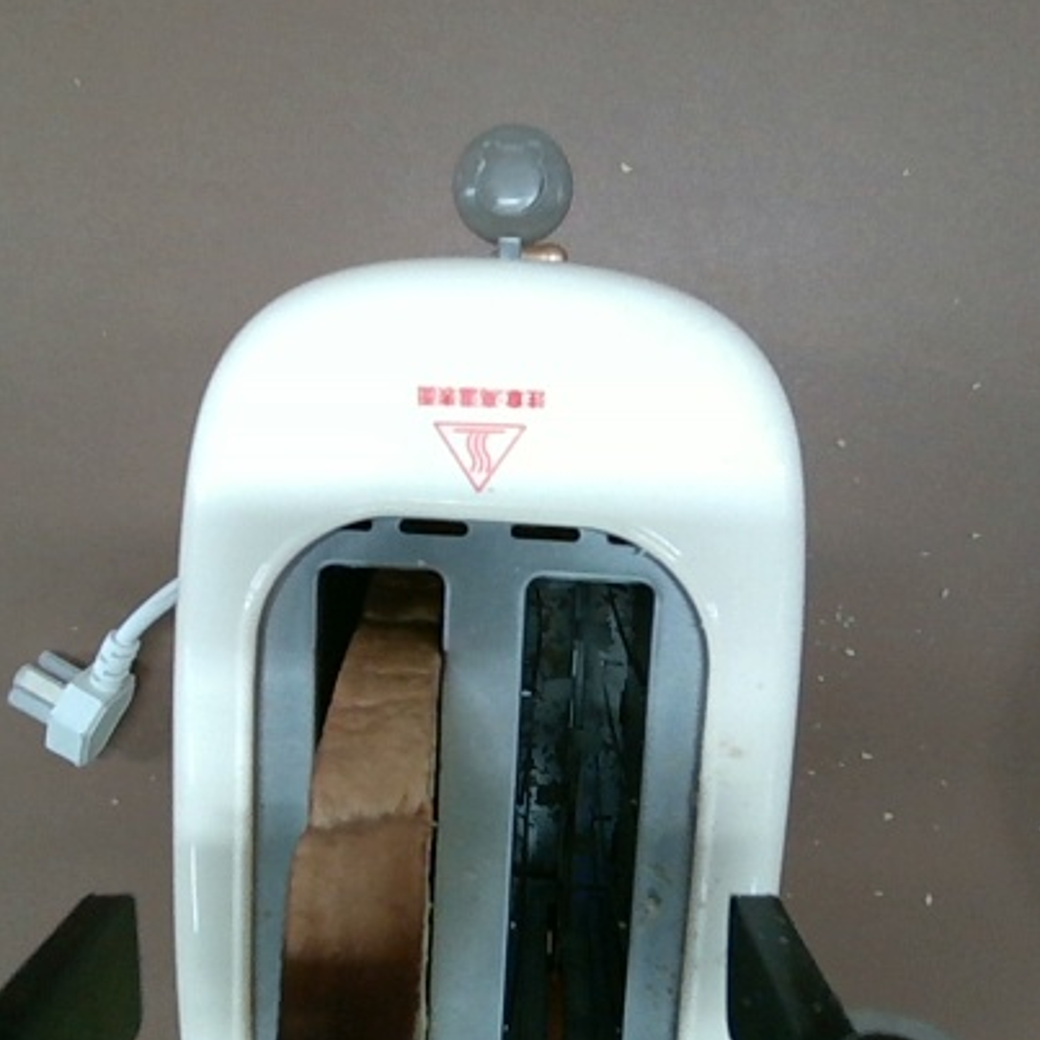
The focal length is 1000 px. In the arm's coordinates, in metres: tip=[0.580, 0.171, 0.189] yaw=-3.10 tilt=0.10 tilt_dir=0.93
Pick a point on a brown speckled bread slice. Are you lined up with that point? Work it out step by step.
Brown speckled bread slice: pixel (362, 889)
Spot straight below the gripper: (436, 915)
Error right in the image ≈ -0.007 m
Error up in the image ≈ 0.017 m
Image right, in the arm's axes = (cos(yaw), sin(yaw)) = (cos(-3.10), sin(-3.10)) = (-0.999, -0.042)
Image up, in the arm's axes = (-sin(yaw), cos(yaw)) = (0.042, -0.999)
Move = error right × image right + error up × image up = -0.007 × (-0.999, -0.042) + 0.017 × (0.042, -0.999) = (0.008, -0.017) m
Target = tip + move = (0.580, 0.171) + (0.008, -0.017) = (0.588, 0.154) m
Length of the move = √(0.008² + (-0.017)²) = 0.019 m
Lined up (within 0.02 m)? 0.019 < 0.02, so yes
